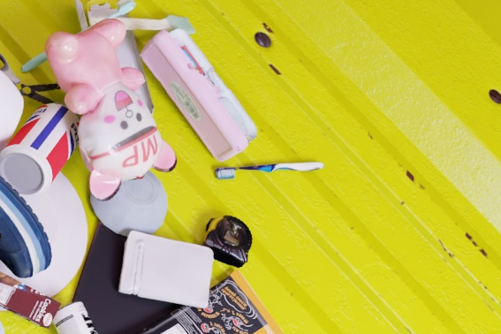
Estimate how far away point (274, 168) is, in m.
1.17
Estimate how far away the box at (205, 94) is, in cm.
115.0
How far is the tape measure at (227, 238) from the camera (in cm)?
108.2
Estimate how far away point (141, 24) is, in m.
1.17
